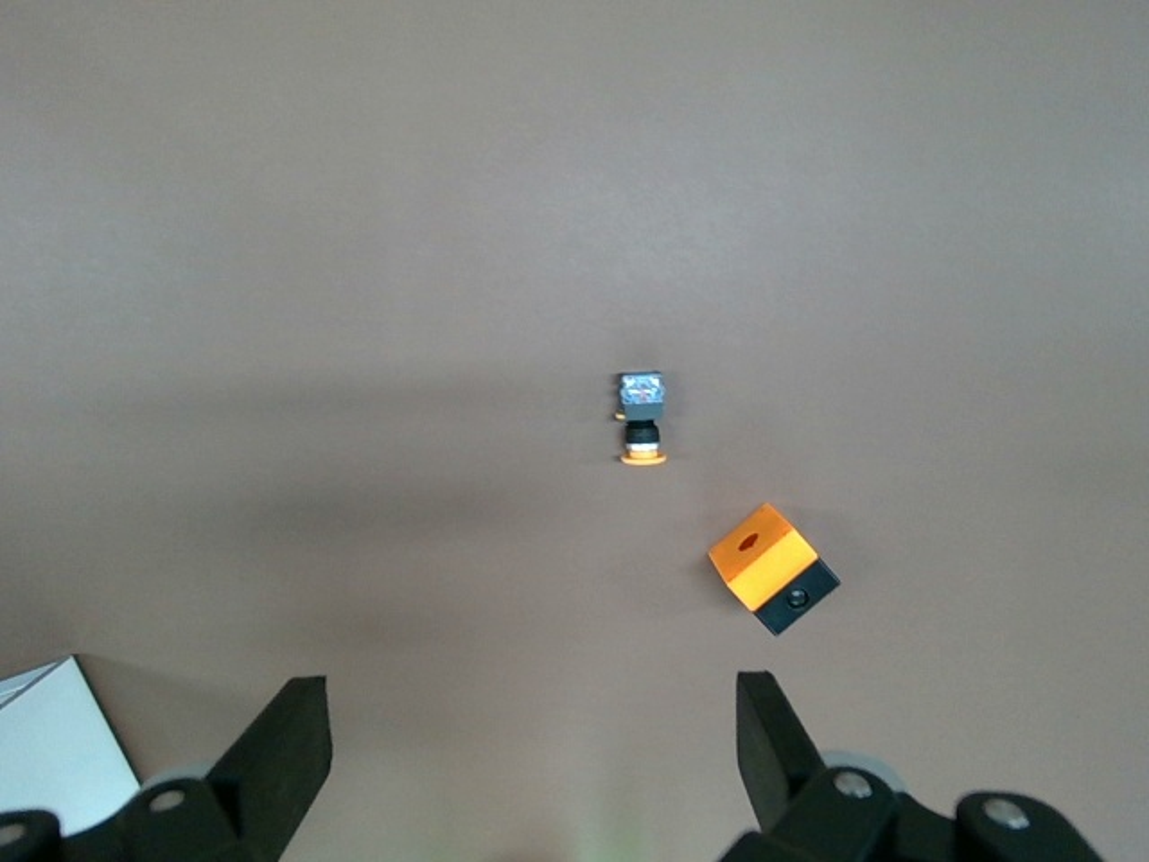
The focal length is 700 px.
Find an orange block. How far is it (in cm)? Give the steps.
Pixel: (763, 555)
Edge pixels: (727, 585), (794, 528)
Apparent size = √((794 - 727)² + (585 - 528)²) = 88 px
Actual size ≈ 7.1 cm
Depth = focal length × actual size / apparent size = 700 × 7.1 / 88 = 56.5 cm
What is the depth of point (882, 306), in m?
0.590
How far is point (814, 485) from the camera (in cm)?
62.1
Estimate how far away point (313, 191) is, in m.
0.555
